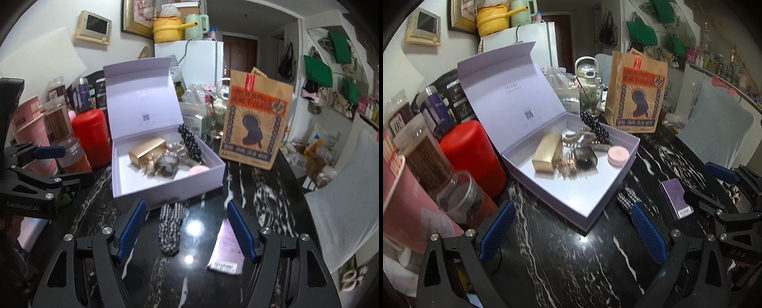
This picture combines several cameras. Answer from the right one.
width of the pink round compact at <617, 154>? Reply in plain English.
Best guess: 5.0cm.

What's the distance between the open lilac box at <584, 201> and the gold case at <546, 151>? Reply in plain English.
About 13.3cm.

How far do you reckon the checked hair clip at <628, 199> is from the brown paper bag at <638, 92>? Reply in plain English.
My estimate is 27.2cm.

